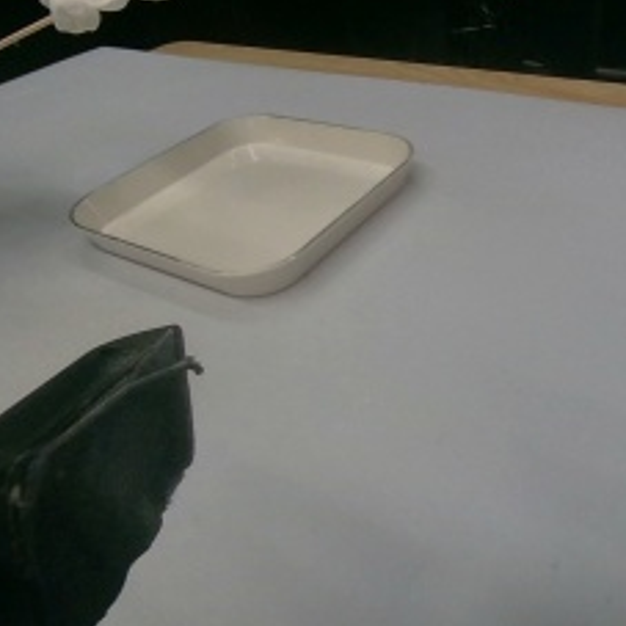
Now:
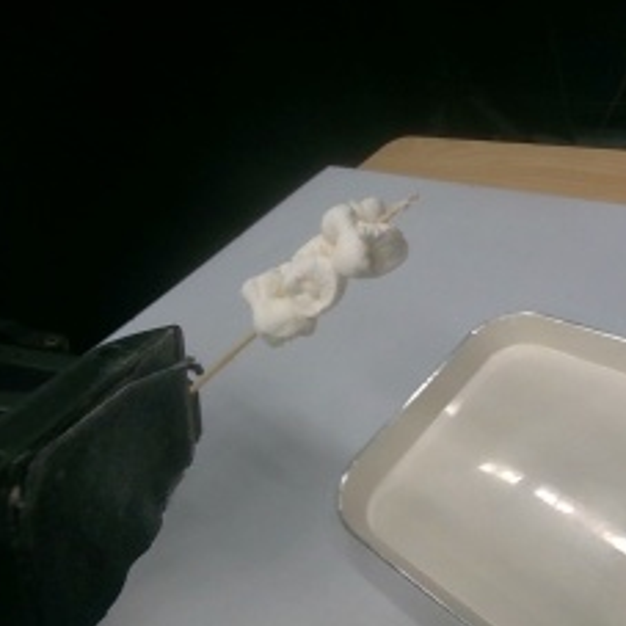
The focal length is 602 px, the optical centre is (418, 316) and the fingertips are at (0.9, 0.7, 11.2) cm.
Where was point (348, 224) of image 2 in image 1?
out of view
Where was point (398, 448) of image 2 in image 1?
[140, 191]
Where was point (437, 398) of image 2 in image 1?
[179, 164]
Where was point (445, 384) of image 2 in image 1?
[187, 155]
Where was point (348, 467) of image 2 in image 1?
[84, 198]
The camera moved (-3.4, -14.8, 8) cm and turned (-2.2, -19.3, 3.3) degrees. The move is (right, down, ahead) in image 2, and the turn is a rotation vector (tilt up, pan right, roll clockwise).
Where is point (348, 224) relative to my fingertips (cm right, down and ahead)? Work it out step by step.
Match in image 1: out of view, so can't triangulate
Estimated depth ≈ 18.0 cm
Right of the camera = (x − centre x) × depth / focal length = (348 − 418) × 18.0 / 602 = -2.1 cm
Down from the camera = (y − centre y) × depth / focal length = (224 − 316) × 18.0 / 602 = -2.8 cm
Offset = (right, down, depth) − fingertips = (-2.1, -2.8, 18.0) − (0.9, 0.7, 11.2) = (-3.0, -3.5, 6.8) cm
Is that point where the fingertips would close? no
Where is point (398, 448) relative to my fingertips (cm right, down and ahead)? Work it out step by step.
Match in image 1: (140, 191)
Lens distortion: small
Without the rotation = (140, 191) rotated by (2.2, 19.3, -3.3) degrees = (352, 188)
Parallax in y = 188 − 448 = -260 px
Pixels from centre = 188 − 316 = -128 px
Depth = (focal length × move down − pixels from centre × move ahead) / parallax = (602 × (-14.8) − (-128) × 8) / (-260) = (-8909.6 − (-1024)) / (-260) = -7885.6 / (-260) = 30.3 cm
Right of the camera = (x − centre x) × depth / focal length = (398 − 418) × 30.3 / 602 = -1.0 cm
Down from the camera = (y − centre y) × depth / focal length = (448 − 316) × 30.3 / 602 = 6.6 cm
Offset = (right, down, depth) − fingertips = (-1.0, 6.6, 30.3) − (0.9, 0.7, 11.2) = (-1.9, 5.9, 19.1) cm
Is that point where the fingertips would close? no
